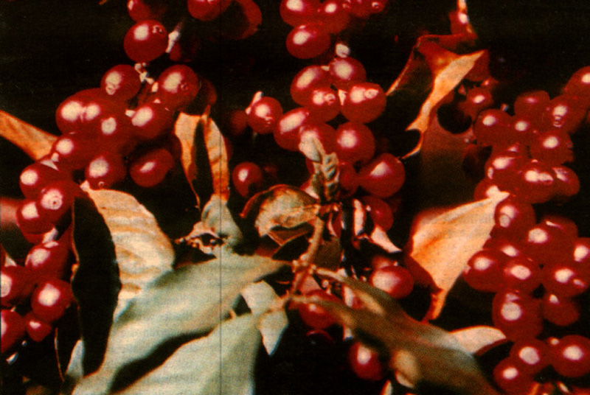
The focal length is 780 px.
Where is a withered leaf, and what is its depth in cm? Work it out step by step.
Pixel: (449, 244)
Endpoints: (427, 317), (499, 192)
Span in pixels = √((499 - 427)² + (317 - 192)²) = 144 px
Physical span ≈ 2.7 cm
Distance = focal length × physical span / span in pixels = 780 × 2.7 / 144 = 14.6 cm
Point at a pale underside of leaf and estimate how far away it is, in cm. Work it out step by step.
Pixel: (133, 242)
Endpoints: (116, 191), (147, 284)
Span in pixels = √((147 - 116)² + (284 - 191)²) = 98 px
Physical span ≈ 1.7 cm
Distance = focal length × physical span / span in pixels = 780 × 1.7 / 98 = 13.5 cm
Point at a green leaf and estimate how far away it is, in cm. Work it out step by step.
Pixel: (94, 280)
Endpoints: (91, 200), (96, 368)
Span in pixels = √((96 - 91)² + (368 - 200)²) = 168 px
Physical span ≈ 2.9 cm
Distance = focal length × physical span / span in pixels = 780 × 2.9 / 168 = 13.5 cm
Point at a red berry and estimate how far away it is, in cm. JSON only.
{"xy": [383, 175], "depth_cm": 14.0}
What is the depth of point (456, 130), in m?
0.156
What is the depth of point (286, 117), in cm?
14.1
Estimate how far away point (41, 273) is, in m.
0.137
